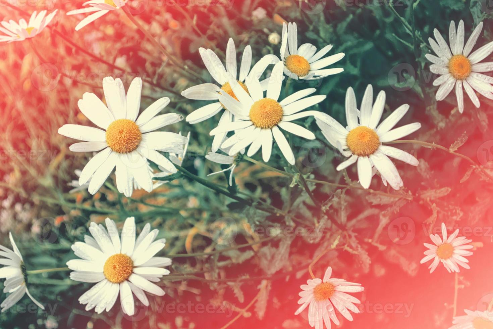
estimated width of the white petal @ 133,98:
0.6 centimeters.
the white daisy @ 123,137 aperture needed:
4.9 centimeters.
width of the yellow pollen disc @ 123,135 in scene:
1.4 centimeters.
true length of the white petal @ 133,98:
1.8 centimeters.
